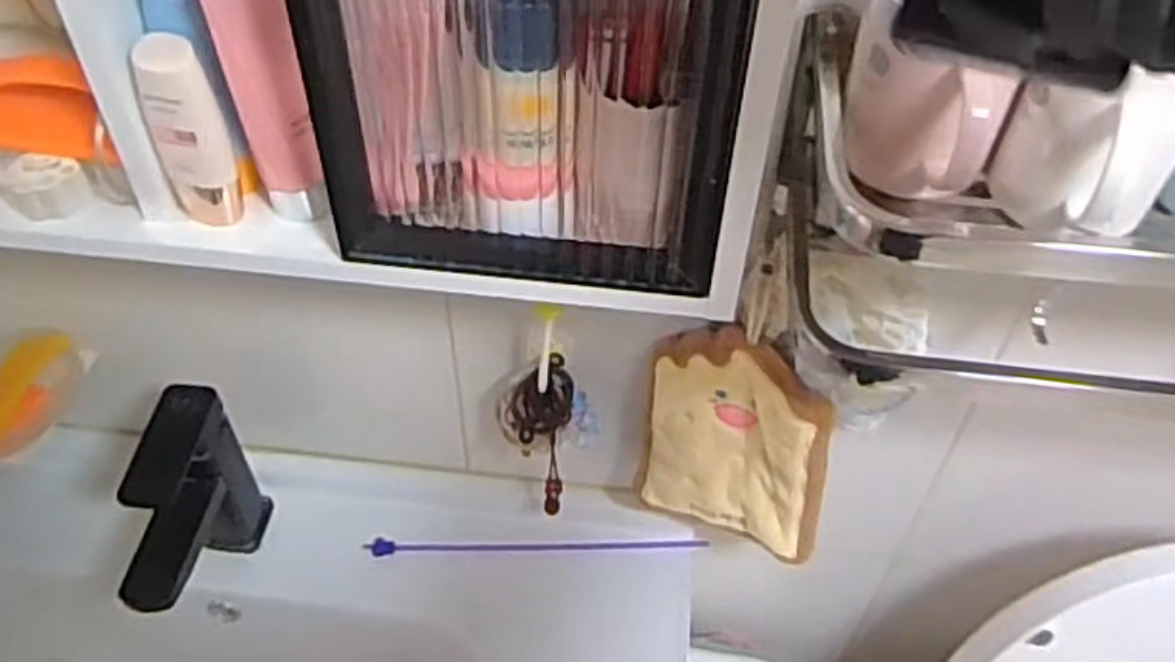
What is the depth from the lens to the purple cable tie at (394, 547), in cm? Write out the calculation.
Edges: (363, 547), (703, 547)
Physical span parallel to the image plane ≈ 29.9 cm
Span in pixels = 703 - 363 = 340 px
Focal length ≈ 970 px
Distance = focal length · physical span / span in pixels = 970 · 29.9 / 340 = 85.3 cm
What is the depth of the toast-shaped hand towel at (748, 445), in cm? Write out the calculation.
Edges: (737, 326), (737, 534)
Physical span parallel to the image plane ≈ 15.6 cm
Span in pixels = 534 - 326 = 208 px
Distance = focal length · physical span / span in pixels = 970 · 15.6 / 208 = 72.8 cm
